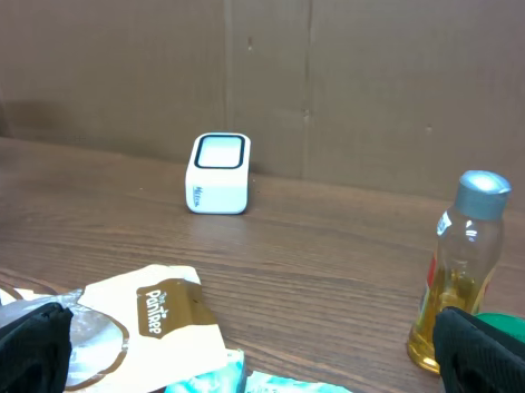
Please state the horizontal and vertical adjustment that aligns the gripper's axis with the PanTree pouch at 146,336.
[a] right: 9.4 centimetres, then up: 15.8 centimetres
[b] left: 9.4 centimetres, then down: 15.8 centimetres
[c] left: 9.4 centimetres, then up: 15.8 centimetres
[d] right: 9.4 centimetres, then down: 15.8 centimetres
b
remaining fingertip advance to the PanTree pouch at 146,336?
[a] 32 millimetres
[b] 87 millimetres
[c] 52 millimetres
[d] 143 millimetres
d
